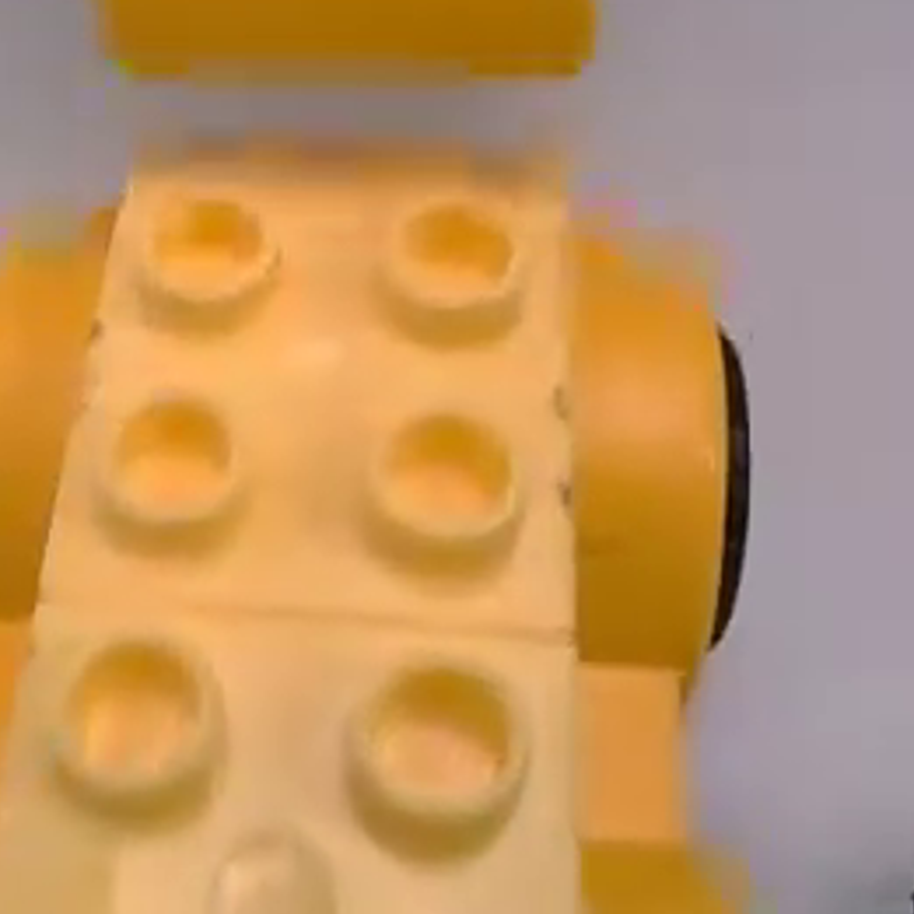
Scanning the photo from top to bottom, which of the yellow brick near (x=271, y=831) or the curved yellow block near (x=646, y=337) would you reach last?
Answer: the yellow brick
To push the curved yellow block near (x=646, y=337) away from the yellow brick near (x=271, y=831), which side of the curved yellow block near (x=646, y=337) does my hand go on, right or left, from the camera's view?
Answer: left
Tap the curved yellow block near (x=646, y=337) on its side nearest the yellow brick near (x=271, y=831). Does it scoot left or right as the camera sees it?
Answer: right
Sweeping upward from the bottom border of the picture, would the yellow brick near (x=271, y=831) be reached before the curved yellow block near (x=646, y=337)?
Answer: yes
